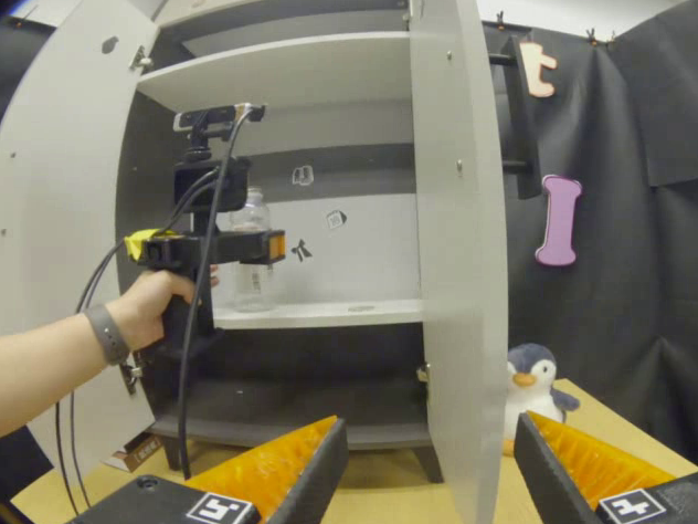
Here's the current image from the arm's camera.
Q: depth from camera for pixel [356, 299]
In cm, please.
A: 71.6 centimeters.
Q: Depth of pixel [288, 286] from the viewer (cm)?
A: 73.4 centimeters.
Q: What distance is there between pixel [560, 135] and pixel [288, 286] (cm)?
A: 87.9 centimeters.
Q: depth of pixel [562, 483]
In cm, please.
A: 7.1 centimeters.
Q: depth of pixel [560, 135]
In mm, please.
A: 835 millimeters.
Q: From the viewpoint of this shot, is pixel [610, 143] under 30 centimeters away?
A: No.
